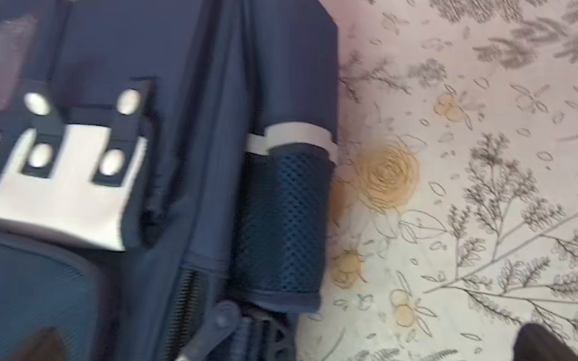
[request] How far is the surface at x=75, y=278 from the student bag at x=65, y=260? A rough figure will do.
[reply] 13 millimetres
[request] Say how far the surface at x=284, y=32 is from the surface at x=526, y=2. A rough figure will do.
[reply] 143 millimetres
[request] Which is nearer to us in this shot, the student bag at x=65, y=260 or the surface at x=442, y=146?
[reply] The student bag at x=65, y=260
[request] Find the depth of the surface at x=526, y=2. A rough figure will do.
[reply] 258 millimetres
[request] i need the depth for the surface at x=284, y=32
A rough figure will do.
[reply] 256 millimetres
[request] what's the real distance the surface at x=442, y=146 to the surface at x=129, y=192
A rough figure will do.
[reply] 171 millimetres
[request] Range to the surface at x=281, y=353? A rough figure will do.
[reply] 237 millimetres
[request] Find the distance between the surface at x=71, y=271 and the camera. A rough figure will do.
[reply] 224 millimetres
